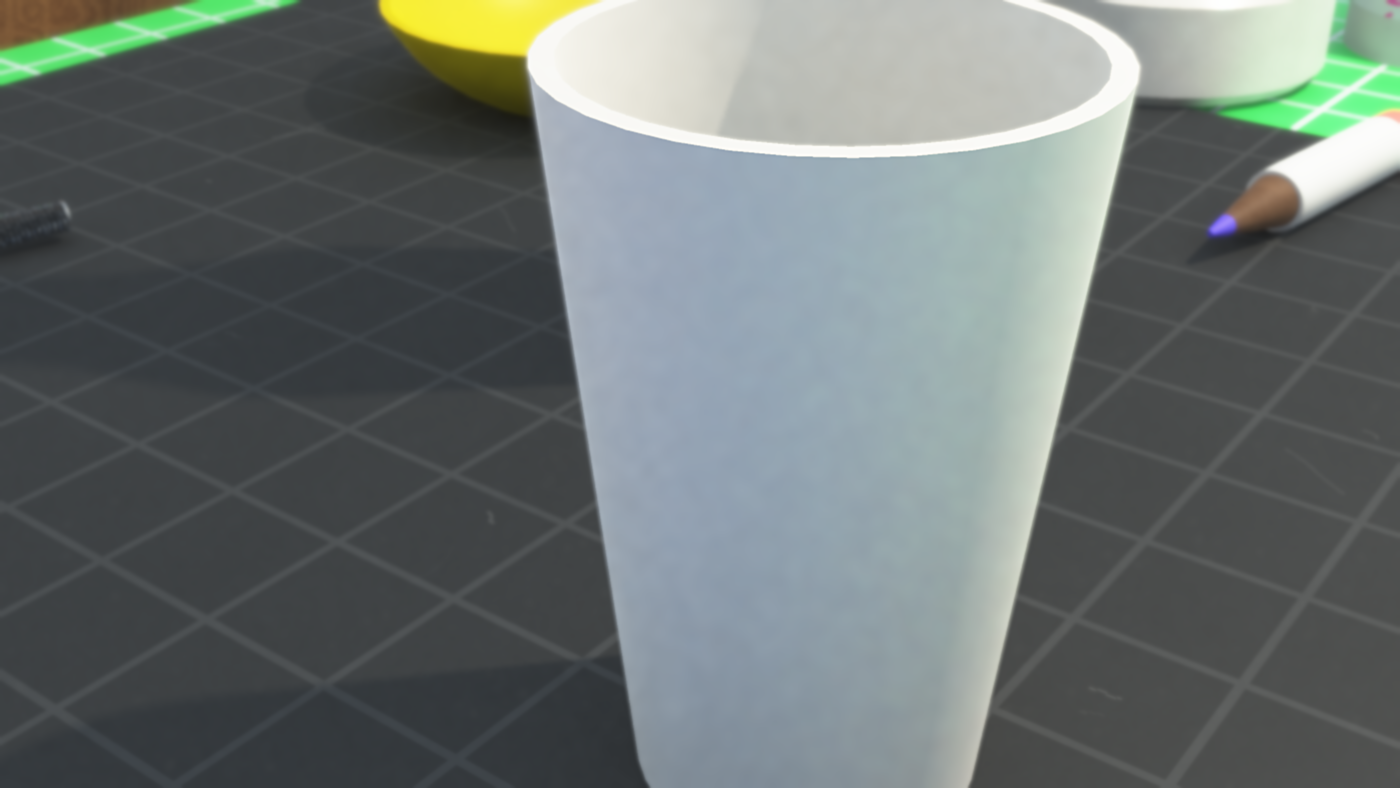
less depth (the marker seen at (x=1316, y=178) vs the cup seen at (x=822, y=355)):
The cup.
Euclidean distance the cup seen at (x=822, y=355) to the marker seen at (x=1316, y=178):
27.3 cm.
measured depth of point (x=741, y=658):
20.3 cm.
d_depth(point (x=77, y=263), point (x=1034, y=26)):
18.6 cm.
measured depth of point (x=1067, y=311):
18.8 cm.
point (x=164, y=339) vs point (x=833, y=454) farther:
Point (x=164, y=339).
